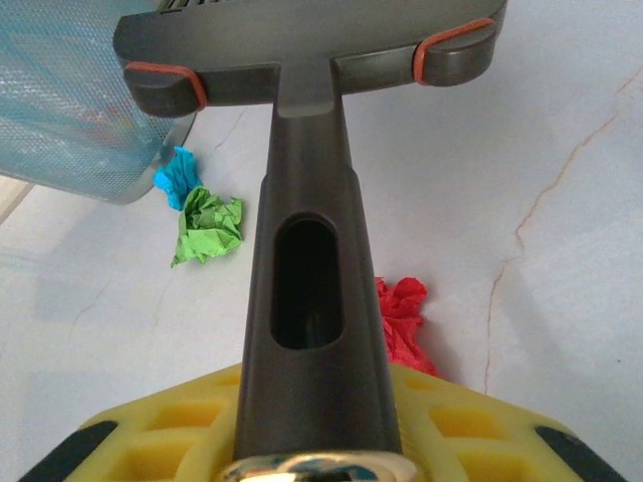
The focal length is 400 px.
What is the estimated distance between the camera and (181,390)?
76 mm

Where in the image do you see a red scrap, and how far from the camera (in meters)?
(402, 316), 0.192 meters

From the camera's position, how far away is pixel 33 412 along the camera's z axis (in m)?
0.433

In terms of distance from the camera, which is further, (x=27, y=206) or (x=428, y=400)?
(x=27, y=206)

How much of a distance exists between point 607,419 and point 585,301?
44 millimetres

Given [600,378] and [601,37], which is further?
[601,37]

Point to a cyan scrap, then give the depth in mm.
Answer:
[178, 173], 343 mm

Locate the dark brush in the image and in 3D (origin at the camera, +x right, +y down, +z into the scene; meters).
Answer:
[306, 301], at (-0.002, 0.011, 0.070)

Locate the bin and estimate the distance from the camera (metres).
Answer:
[70, 100], 0.300 metres

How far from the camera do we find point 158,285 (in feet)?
1.135

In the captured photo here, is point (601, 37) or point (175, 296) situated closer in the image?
point (601, 37)

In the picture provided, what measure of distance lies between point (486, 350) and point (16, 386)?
55.7 cm

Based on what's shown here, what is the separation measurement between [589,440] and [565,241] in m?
0.078

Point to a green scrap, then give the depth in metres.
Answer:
(208, 226), 0.289 metres

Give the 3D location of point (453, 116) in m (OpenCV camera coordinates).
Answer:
(0.073, -0.068, 0.215)

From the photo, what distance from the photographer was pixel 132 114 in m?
0.336

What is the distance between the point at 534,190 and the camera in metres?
0.180

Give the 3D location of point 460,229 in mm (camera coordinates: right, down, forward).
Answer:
(70, -6, 197)

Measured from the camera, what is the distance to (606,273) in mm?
156

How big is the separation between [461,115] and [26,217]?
0.690m

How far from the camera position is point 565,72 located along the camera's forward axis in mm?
185

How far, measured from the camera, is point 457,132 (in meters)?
0.211
